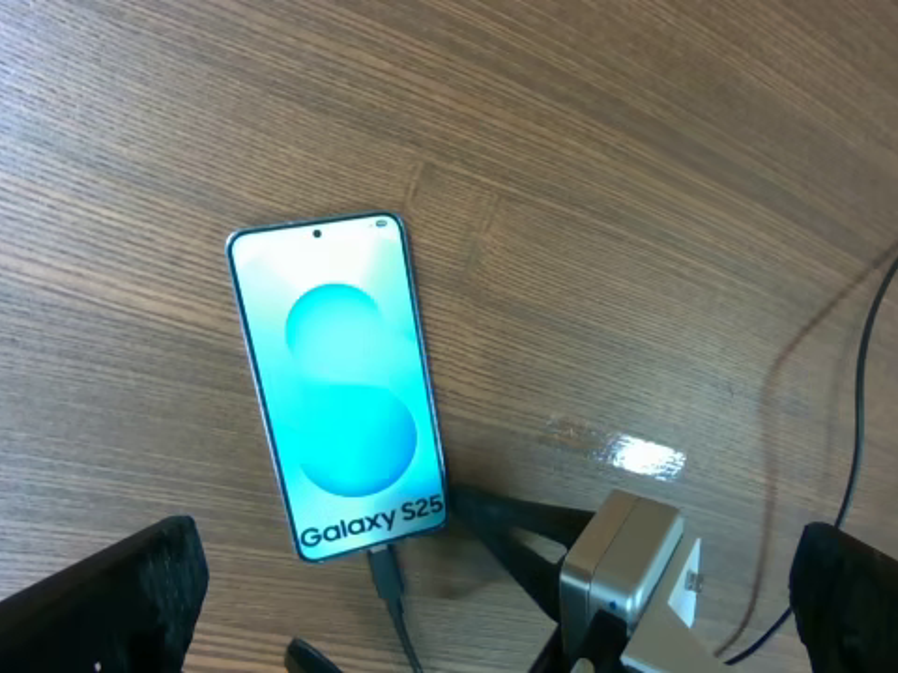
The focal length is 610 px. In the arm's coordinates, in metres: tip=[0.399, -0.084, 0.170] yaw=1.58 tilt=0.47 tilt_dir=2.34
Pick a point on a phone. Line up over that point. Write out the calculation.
Phone: at (318, 272)
Going straight down, the gripper lands at: (365, 360)
Offset right in the image ≈ -0.018 m
Offset up in the image ≈ 0.037 m
Image right, in the arm's axes = (cos(yaw), sin(yaw)) = (cos(1.58), sin(1.58)) = (-0.009, 1.000)
Image up, in the arm's axes = (-sin(yaw), cos(yaw)) = (-1.000, -0.009)
Move = offset right * image right + offset up * image up = -0.018 * (-0.009, 1.000) + 0.037 * (-1.000, -0.009) = (-0.037, -0.018) m
Goal = tip + move = (0.399, -0.084) + (-0.037, -0.018) = (0.362, -0.102) m
Length of the move = sqrt((-0.037)^2 + (-0.018)^2) = 0.041 m
Lined up before moving (within 0.02 m)? 0.041 >= 0.02, so no
